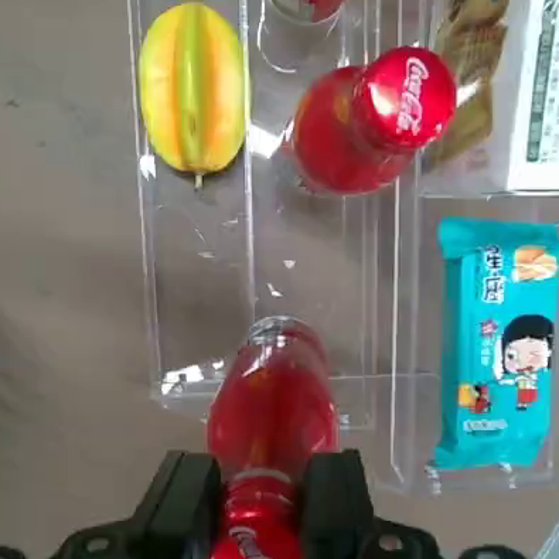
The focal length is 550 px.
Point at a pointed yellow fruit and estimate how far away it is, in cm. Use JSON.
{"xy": [193, 85], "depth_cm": 33.0}
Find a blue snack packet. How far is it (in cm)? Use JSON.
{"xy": [493, 341], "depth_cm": 24.7}
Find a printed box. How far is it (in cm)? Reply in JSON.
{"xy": [535, 74], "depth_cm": 16.8}
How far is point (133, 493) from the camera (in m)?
0.440
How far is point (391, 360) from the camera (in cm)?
44.2
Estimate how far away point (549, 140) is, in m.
0.172
